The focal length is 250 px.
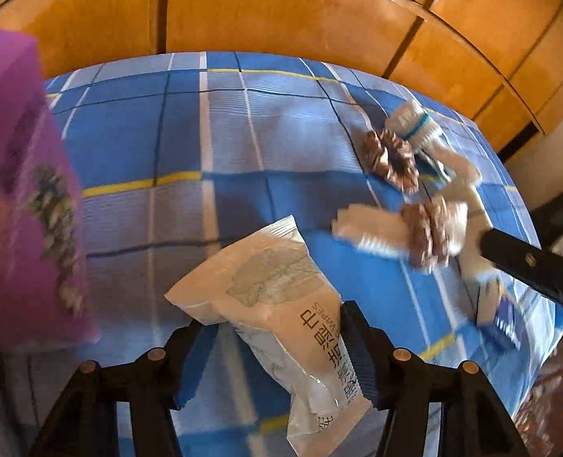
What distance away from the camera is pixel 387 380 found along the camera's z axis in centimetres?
6.1

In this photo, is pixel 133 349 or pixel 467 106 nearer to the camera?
pixel 133 349

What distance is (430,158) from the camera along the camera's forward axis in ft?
0.772

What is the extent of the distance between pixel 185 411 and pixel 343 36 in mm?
458

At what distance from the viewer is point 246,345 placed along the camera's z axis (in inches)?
4.81

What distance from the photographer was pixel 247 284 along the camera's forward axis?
102 millimetres

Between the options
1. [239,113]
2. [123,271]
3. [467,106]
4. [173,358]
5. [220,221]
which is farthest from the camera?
[467,106]

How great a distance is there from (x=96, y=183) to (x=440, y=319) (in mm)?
283

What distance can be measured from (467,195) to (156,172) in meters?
0.274

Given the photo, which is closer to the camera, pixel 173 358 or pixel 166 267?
pixel 173 358

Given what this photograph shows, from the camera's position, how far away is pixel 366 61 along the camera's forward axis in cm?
33.7

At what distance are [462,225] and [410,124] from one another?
13.3 centimetres

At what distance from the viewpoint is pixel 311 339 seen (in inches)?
3.66

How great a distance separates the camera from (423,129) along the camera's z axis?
219 millimetres

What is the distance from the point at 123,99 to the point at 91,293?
0.605 feet

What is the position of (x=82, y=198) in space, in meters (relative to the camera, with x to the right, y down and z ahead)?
(-0.137, -0.023, 0.131)

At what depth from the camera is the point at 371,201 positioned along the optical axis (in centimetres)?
19.8

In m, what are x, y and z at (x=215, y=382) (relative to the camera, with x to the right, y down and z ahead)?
(-0.034, 0.080, 0.108)

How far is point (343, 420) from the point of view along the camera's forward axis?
9.0cm

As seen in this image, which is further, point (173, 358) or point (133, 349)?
point (133, 349)

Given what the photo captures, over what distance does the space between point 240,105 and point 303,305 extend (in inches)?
7.45

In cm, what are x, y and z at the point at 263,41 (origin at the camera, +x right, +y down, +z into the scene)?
(-2.4, -26.7, 28.0)

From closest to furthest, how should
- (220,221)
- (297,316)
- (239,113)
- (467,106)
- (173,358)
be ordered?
(173,358) → (297,316) → (220,221) → (239,113) → (467,106)
